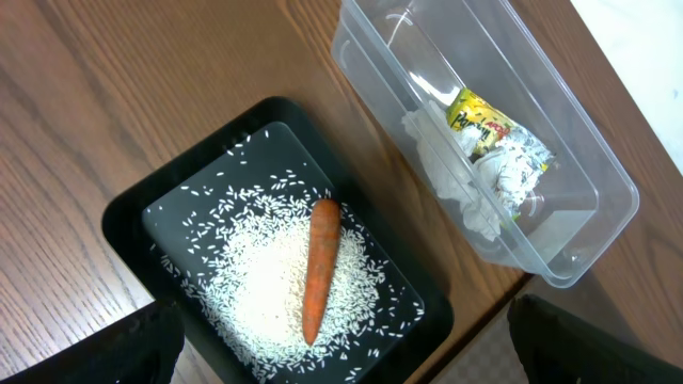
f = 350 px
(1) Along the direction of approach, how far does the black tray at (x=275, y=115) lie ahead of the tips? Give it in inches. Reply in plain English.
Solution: The black tray at (x=275, y=115) lies ahead of the gripper tips, along the gripper axis, by 10.3 in.
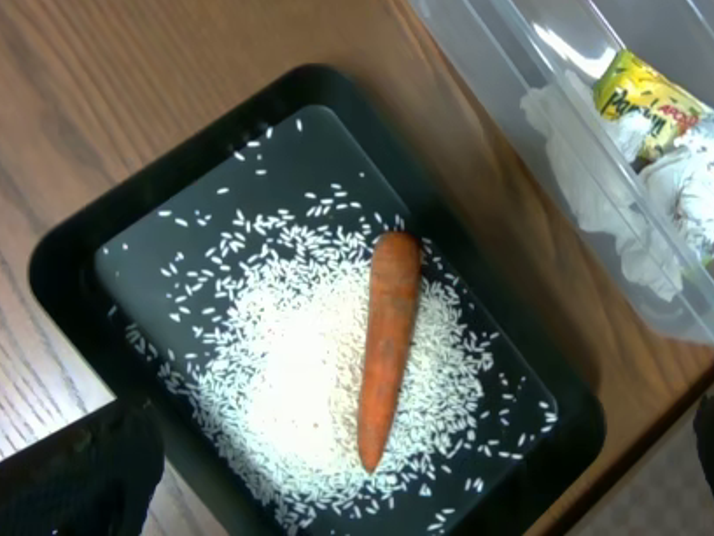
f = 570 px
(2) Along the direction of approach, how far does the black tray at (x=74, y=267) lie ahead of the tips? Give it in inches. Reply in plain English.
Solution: The black tray at (x=74, y=267) lies ahead of the gripper tips, along the gripper axis, by 7.2 in.
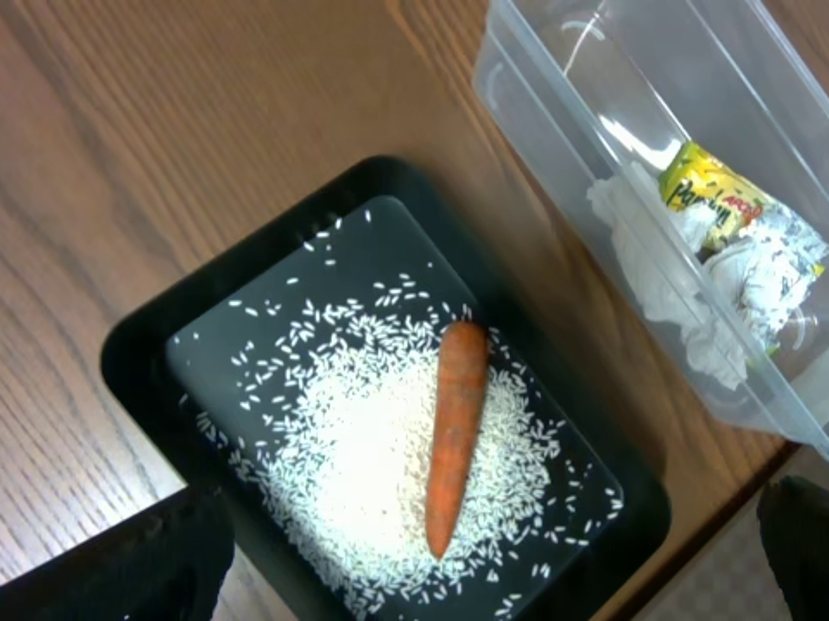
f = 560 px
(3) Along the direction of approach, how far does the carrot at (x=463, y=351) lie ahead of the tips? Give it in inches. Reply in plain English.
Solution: The carrot at (x=463, y=351) lies ahead of the gripper tips, along the gripper axis, by 7.8 in.
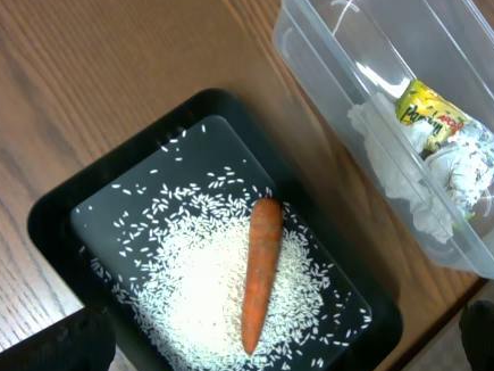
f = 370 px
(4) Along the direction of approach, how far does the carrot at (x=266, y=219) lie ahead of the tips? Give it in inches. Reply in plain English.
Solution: The carrot at (x=266, y=219) lies ahead of the gripper tips, along the gripper axis, by 7.8 in.
